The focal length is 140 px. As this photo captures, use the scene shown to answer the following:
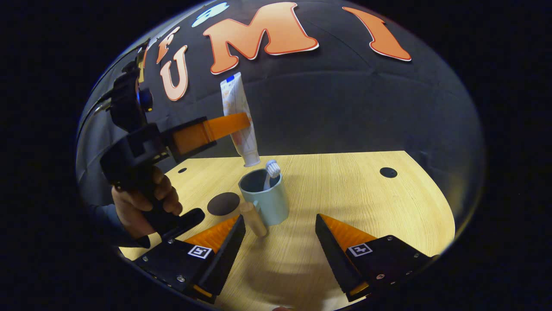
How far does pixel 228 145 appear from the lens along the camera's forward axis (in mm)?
549

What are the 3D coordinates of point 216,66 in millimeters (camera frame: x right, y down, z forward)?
(-204, -352, 331)

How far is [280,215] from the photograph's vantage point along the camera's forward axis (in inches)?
8.57

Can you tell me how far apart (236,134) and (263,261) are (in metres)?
0.212

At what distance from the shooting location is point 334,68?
0.862ft

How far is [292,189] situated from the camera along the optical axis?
0.307 m

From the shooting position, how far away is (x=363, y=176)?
0.282 metres

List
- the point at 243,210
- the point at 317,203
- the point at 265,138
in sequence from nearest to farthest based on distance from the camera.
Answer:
the point at 243,210, the point at 317,203, the point at 265,138

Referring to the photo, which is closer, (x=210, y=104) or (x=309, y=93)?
(x=309, y=93)

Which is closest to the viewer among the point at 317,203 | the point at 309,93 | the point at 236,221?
the point at 236,221

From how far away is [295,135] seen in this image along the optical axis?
431 mm

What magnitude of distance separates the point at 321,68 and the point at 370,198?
367mm

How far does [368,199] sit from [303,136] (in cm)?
28.5

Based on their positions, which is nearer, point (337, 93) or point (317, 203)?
point (317, 203)

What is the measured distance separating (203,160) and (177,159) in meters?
0.582

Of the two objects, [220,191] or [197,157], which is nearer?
[220,191]

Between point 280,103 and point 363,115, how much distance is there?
9.72 inches

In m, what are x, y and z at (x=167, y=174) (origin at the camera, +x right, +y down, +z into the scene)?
(-0.583, 0.091, 0.559)

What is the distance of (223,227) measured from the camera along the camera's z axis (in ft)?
0.390

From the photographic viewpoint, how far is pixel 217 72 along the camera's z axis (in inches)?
13.65

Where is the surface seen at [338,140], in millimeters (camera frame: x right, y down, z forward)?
(190, -65, 396)

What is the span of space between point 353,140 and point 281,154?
254 millimetres

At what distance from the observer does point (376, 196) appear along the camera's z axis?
0.212 m
